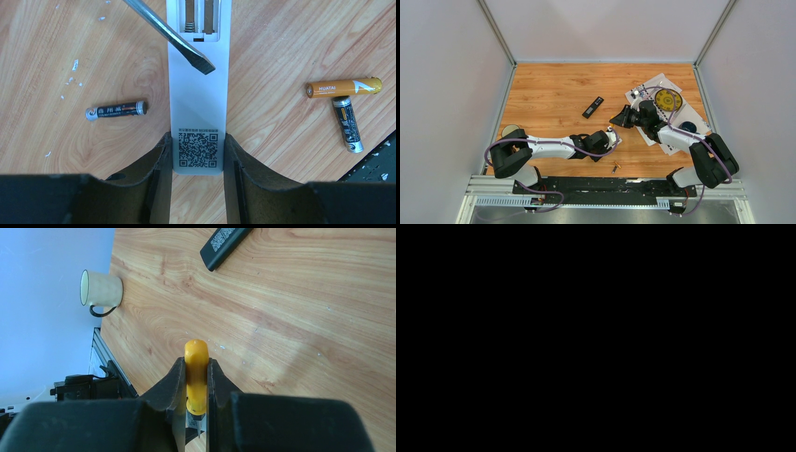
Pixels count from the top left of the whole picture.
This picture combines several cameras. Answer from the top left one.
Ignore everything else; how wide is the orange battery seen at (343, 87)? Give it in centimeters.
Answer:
1.0
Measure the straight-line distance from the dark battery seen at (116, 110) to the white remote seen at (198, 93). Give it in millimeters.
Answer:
64
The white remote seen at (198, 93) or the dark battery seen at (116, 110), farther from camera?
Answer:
dark battery
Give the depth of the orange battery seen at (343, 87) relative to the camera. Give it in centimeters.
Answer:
12.8
